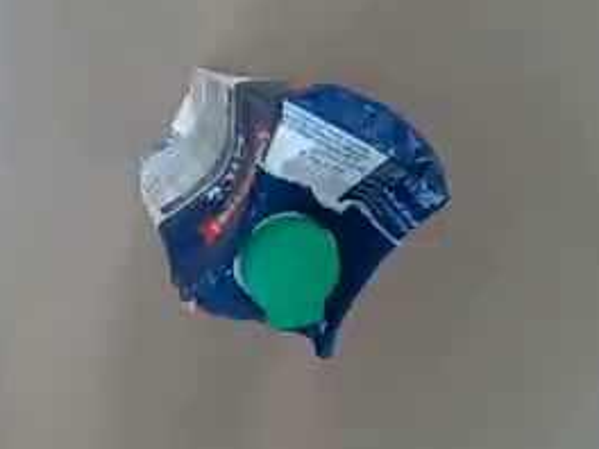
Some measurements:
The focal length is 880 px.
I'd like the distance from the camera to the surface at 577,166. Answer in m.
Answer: The surface at 577,166 sits about 0.509 meters away.
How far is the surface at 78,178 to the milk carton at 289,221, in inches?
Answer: Close to 7.7 inches.
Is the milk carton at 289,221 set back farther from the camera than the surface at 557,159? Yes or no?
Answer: no
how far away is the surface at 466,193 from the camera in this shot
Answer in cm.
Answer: Somewhere near 49.6 centimeters.
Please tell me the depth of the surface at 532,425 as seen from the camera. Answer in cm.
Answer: Close to 53.3 centimeters.
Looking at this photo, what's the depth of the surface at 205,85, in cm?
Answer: It's 43.3 centimeters away.
